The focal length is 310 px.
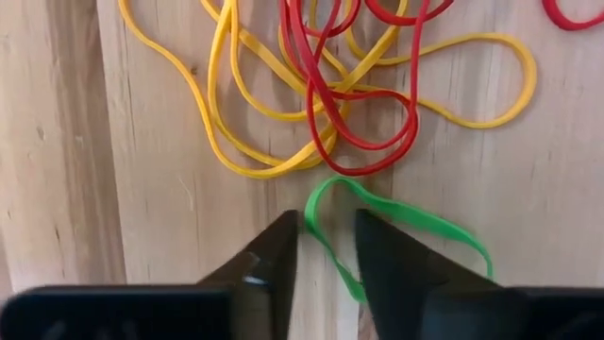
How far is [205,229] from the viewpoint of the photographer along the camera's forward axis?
0.11 meters

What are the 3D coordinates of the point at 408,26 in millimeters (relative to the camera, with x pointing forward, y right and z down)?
(91, 31, -44)

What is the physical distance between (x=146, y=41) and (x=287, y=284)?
8.4 cm

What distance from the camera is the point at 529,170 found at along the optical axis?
0.327 feet

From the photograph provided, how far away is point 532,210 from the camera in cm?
10.2

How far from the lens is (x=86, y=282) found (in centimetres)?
11.0

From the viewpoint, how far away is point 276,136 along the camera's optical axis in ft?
0.33

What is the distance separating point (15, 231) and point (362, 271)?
0.12m

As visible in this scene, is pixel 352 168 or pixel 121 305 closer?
pixel 121 305

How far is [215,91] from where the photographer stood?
0.315 ft

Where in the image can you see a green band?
(406,212)

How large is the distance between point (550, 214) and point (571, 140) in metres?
0.03

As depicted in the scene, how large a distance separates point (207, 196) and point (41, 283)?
0.234 feet

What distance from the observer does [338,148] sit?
0.10m

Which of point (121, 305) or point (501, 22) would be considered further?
point (501, 22)

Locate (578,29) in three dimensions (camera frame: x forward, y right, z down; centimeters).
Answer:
(9.2, 8.3, -4.3)

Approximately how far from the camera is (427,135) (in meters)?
0.10
